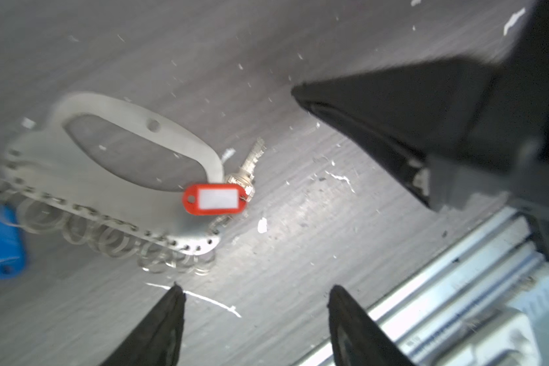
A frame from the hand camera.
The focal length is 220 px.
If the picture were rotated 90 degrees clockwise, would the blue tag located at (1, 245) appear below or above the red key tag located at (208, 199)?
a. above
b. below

a

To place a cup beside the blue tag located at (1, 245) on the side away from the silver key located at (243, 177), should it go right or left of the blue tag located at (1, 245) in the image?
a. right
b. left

b

